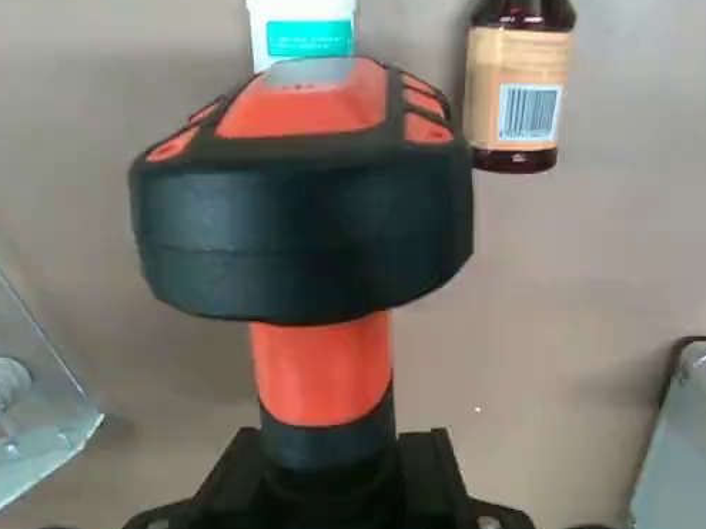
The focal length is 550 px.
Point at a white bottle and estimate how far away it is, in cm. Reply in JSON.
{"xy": [300, 9], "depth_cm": 21.6}
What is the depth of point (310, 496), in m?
0.109
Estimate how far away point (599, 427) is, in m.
0.354
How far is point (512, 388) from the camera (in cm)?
34.5
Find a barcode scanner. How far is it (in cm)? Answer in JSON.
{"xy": [303, 213], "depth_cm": 7.5}
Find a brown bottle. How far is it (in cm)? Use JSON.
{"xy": [521, 77], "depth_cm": 22.2}
